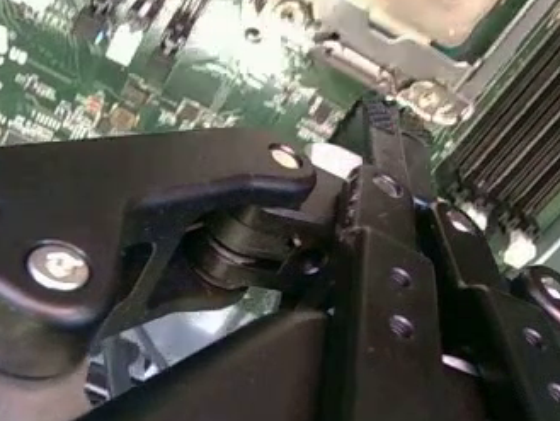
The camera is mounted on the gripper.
Query: depth of the point at 559,285
Measure in inches.
Result: 4.7 inches.
Query: Using depth, how far is the point at 412,63 from the point at 559,285? Measure in inches.
Result: 3.5 inches.
Query: Could you check which is nearer to the camera, the point at 186,133 or the point at 60,336?
Result: The point at 60,336.
Query: Tell me: the point at 72,397 or the point at 412,63, which is nearer the camera?
Result: The point at 72,397.
